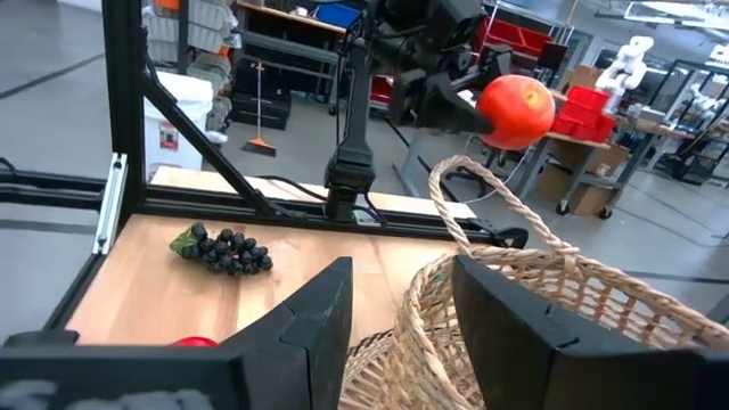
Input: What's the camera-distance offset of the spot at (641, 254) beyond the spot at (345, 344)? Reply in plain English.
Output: The distance from the camera to the spot at (641, 254) minus the distance to the spot at (345, 344) comes out to 2877 mm.
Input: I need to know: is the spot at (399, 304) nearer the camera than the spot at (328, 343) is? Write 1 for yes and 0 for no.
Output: 0
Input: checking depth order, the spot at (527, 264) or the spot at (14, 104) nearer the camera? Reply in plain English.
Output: Between the spot at (14, 104) and the spot at (527, 264), the nearer to the camera turns out to be the spot at (527, 264).
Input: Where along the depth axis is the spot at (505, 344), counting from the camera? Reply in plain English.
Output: The camera sees the spot at (505, 344) at a depth of 74 mm.
